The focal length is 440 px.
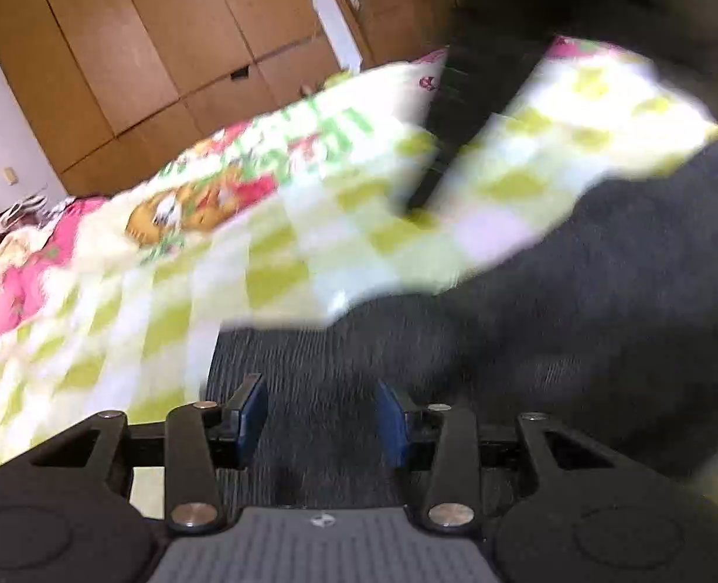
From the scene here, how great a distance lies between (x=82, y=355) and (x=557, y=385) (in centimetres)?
41.3

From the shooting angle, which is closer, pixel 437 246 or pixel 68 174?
pixel 437 246

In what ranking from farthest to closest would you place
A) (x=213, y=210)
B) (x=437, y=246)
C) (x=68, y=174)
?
1. (x=68, y=174)
2. (x=213, y=210)
3. (x=437, y=246)

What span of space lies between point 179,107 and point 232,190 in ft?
5.426

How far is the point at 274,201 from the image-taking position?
549mm

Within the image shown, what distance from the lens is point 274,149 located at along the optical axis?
2.803ft

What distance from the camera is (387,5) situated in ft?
7.779

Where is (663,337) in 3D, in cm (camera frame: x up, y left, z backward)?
(-2.1, -14.1, -16.7)

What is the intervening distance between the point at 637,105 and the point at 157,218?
29.14 inches

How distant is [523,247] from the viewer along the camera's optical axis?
0.267 meters

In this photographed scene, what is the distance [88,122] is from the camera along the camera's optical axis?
72.28 inches

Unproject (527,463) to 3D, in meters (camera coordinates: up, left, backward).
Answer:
(-0.034, -0.034, -0.079)

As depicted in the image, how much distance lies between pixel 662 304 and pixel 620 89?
1.250ft

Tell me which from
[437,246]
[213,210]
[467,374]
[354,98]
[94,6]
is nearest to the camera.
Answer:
[467,374]

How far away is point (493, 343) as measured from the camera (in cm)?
20.7

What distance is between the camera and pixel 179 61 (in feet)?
5.983

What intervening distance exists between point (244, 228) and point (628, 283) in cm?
43.2

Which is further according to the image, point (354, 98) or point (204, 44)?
point (204, 44)

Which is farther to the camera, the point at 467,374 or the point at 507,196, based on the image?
the point at 507,196

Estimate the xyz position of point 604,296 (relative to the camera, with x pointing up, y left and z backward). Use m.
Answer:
(-0.003, -0.132, -0.210)

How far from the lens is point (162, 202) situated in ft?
2.398

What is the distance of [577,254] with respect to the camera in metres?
0.249

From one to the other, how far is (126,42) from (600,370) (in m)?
2.346
